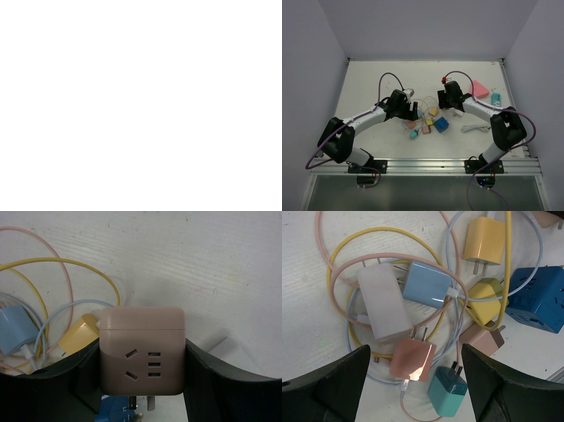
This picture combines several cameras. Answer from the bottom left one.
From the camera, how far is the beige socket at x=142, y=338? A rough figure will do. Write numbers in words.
eleven centimetres
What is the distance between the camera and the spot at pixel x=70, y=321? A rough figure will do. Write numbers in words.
twenty-one centimetres
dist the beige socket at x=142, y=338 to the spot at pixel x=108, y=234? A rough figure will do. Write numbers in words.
thirteen centimetres
